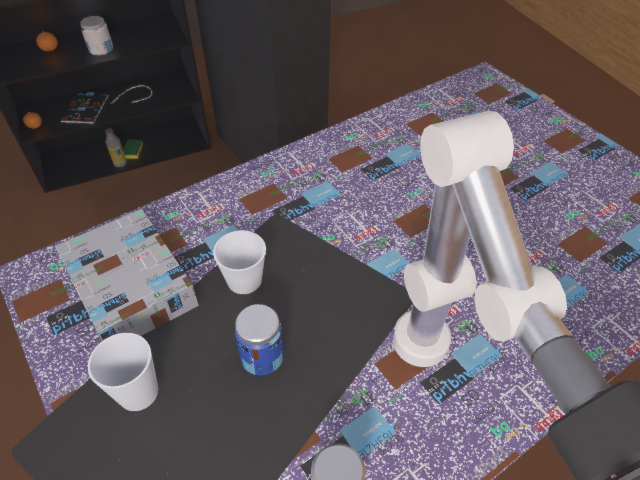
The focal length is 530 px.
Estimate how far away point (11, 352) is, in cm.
177.2
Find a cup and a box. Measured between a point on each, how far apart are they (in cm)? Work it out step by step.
Cup: at (241, 257), depth ≈ 97.2 cm
Box: at (127, 276), depth ≈ 89.6 cm
Difference across the image ≈ 18.3 cm
Depth difference = 97.2 - 89.6 = 7.6 cm
Straight-line distance = √(difference across the image² + depth difference²) = √(18.3² + 7.6²) = 19.8 cm
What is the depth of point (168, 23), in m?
2.157
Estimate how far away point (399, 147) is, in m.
1.221
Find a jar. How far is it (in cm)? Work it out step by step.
Pixel: (259, 339)
Edge pixels: (237, 341), (281, 337)
Size in pixels = √((281 - 237)² + (341 - 337)²) = 44 px
Actual size ≈ 6.6 cm
Depth = focal length · actual size / size in pixels = 530 · 6.6 / 44 = 79.5 cm
